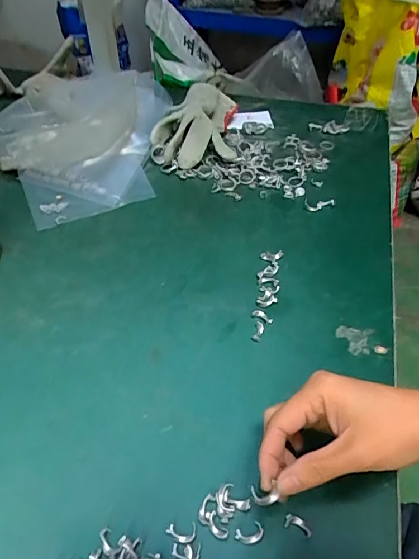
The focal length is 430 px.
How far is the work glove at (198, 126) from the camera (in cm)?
61.7
